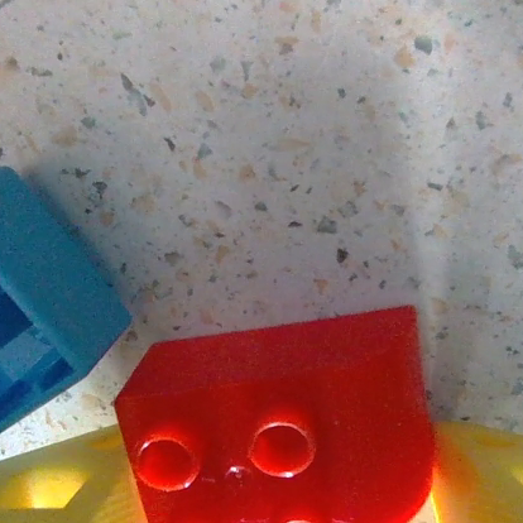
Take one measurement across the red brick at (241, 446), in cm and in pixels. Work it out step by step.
Actual size ≈ 4.6 cm
Edges: (132, 463), (428, 419)
Size in pixels = √((428 − 132)² + (463 − 419)²) = 299 px
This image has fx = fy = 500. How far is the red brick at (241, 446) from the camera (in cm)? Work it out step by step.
Depth = focal length × actual size ÷ size in pixels = 500 × 4.6 ÷ 299 = 7.7 cm
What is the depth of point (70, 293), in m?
0.076
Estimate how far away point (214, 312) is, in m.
0.087
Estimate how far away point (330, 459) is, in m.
0.073
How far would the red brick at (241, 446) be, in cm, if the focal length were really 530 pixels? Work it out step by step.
Depth = focal length × actual size ÷ size in pixels = 530 × 4.6 ÷ 299 = 8.2 cm
